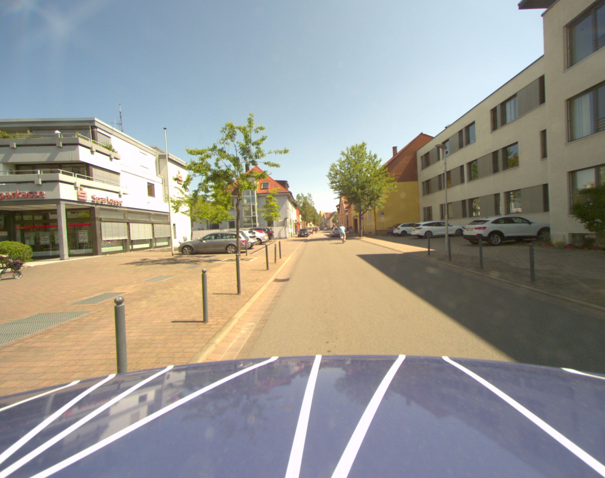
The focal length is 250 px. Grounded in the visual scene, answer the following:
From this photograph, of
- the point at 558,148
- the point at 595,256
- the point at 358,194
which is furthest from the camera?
the point at 358,194

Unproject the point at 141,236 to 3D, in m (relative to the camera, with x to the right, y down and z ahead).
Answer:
(-13.23, -0.28, 21.52)

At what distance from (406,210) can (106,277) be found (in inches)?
1221

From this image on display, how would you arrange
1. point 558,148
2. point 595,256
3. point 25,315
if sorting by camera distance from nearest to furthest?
point 25,315
point 595,256
point 558,148

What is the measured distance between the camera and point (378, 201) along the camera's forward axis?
1138 inches

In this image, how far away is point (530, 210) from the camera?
15132mm

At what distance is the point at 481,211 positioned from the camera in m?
19.8

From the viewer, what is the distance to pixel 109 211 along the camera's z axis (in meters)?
18.4

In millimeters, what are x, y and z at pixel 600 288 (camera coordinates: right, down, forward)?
(6576, 1099, 5010)

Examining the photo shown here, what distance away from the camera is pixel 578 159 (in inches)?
384

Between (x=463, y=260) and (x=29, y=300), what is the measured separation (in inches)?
548

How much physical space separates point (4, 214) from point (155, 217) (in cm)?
861

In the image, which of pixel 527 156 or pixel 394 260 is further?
pixel 527 156

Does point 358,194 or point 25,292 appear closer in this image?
point 25,292

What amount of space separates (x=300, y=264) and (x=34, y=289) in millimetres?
8934

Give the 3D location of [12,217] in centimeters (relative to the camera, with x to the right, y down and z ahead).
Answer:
(-1843, -139, 1717)

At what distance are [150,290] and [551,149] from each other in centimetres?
1765

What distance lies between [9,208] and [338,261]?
1858cm

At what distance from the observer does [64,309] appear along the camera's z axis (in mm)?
6047

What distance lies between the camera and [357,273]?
8.43 meters

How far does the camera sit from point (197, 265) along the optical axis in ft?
41.5

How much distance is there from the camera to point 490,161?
60.2 feet

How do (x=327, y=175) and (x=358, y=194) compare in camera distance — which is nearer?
(x=358, y=194)
